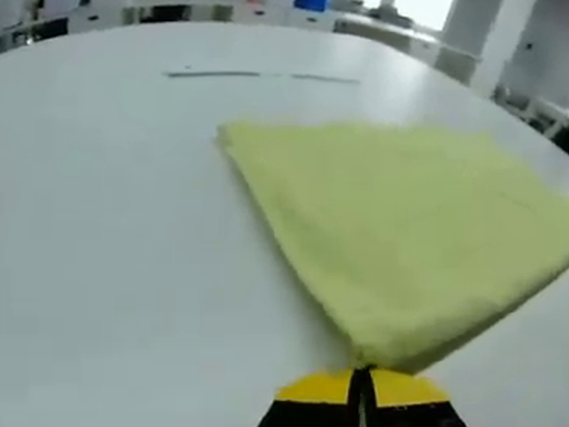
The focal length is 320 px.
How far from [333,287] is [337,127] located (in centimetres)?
20.0

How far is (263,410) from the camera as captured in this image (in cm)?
10.4

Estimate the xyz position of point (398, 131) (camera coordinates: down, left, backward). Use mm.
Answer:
(-91, -121, -329)

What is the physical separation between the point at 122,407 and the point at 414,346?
12.6cm

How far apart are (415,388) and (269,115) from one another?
0.285 m

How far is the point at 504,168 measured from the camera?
0.310m

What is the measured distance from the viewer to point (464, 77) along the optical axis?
10.570ft

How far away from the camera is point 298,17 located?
82.09 inches

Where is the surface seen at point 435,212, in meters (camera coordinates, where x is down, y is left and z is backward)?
(-0.001, -0.107, -0.213)

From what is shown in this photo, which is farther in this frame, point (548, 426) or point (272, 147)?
point (272, 147)

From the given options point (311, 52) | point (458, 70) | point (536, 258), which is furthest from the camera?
point (458, 70)

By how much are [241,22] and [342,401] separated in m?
2.398

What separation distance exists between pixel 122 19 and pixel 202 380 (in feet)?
7.995

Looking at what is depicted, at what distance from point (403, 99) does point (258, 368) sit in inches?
17.78

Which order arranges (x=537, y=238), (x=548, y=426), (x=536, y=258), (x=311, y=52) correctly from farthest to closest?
(x=311, y=52) → (x=537, y=238) → (x=536, y=258) → (x=548, y=426)

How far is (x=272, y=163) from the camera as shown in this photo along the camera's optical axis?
234 millimetres

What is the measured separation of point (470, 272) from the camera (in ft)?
0.547

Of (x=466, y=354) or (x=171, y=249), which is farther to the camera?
(x=171, y=249)

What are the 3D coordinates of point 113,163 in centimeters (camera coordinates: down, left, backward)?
(-3.8, 13.2, -22.1)

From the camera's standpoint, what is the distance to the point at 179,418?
0.319 feet

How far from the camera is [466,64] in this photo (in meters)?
3.127

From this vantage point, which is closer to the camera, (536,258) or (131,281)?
(131,281)

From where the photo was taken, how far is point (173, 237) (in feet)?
0.559
